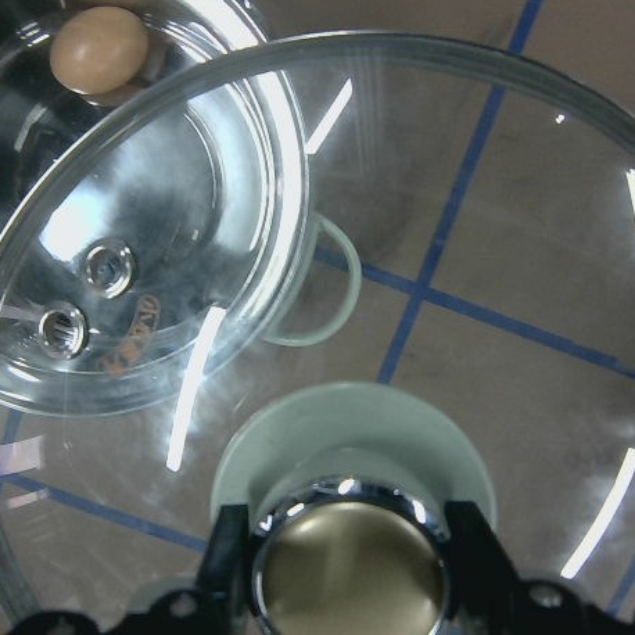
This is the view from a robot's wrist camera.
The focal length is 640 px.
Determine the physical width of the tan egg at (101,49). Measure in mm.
Maybe 56 mm.
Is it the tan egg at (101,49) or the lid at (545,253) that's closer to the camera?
I'd say the tan egg.
